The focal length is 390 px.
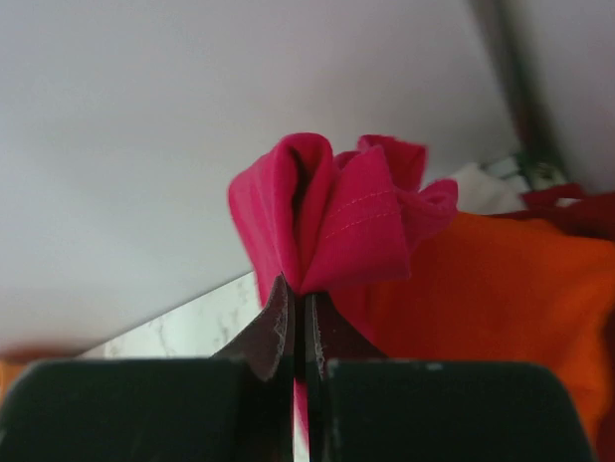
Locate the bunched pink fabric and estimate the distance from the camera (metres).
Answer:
[339,210], 0.123 metres

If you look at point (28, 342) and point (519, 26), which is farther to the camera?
point (28, 342)

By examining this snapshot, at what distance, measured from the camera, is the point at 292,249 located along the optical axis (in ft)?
0.405

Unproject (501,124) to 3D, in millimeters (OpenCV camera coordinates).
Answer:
(205, -112, 409)

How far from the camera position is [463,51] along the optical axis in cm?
31.7

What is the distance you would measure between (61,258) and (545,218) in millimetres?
549

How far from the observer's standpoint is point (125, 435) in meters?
0.030

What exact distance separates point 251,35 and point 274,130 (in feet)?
0.335

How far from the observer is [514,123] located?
1.312 feet

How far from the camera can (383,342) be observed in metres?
0.260

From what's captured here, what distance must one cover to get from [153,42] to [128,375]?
0.286 m

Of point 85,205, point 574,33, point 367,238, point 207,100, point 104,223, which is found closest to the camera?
point 367,238

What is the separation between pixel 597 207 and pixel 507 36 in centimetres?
14.3

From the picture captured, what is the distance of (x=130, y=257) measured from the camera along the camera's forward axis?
21.18 inches

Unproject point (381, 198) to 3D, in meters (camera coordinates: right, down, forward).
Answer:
(0.023, -0.010, 0.120)

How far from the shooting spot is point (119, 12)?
0.796 ft

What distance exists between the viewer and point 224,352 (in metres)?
0.080

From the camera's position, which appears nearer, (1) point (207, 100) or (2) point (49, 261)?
(1) point (207, 100)
